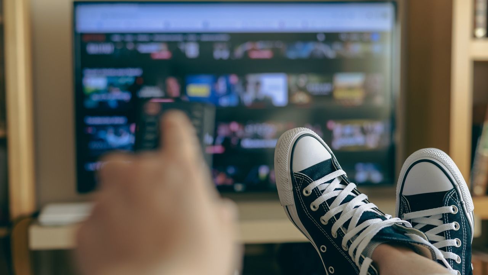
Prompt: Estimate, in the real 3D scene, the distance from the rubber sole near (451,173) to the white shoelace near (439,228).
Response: 7.4 cm

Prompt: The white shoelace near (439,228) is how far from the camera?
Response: 72.9 cm

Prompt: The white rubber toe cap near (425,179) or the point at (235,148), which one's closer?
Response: the white rubber toe cap near (425,179)

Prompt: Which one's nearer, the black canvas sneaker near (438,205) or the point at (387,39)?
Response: the black canvas sneaker near (438,205)

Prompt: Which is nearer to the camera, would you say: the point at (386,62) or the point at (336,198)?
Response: the point at (336,198)

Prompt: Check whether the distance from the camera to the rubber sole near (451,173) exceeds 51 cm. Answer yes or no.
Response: yes

